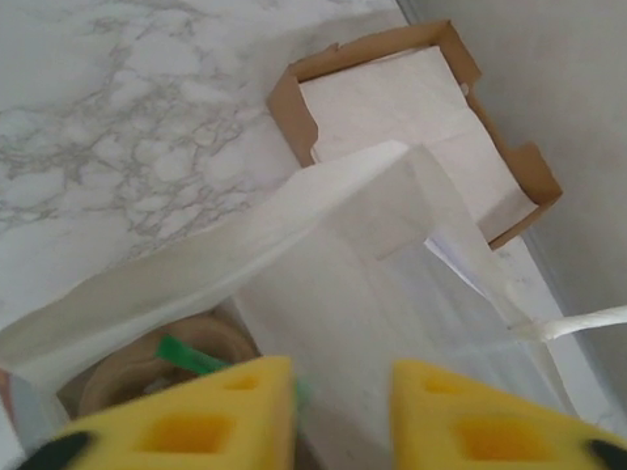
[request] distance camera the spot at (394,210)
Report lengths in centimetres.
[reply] ~15.1 cm
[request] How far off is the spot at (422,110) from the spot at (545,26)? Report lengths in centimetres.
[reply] ~15.6 cm
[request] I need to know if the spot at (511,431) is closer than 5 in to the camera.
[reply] yes
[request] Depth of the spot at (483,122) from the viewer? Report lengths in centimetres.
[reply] ~52.0 cm
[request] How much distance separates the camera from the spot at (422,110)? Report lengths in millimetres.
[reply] ~491 mm
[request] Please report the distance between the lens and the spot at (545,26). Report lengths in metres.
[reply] ~0.499 m
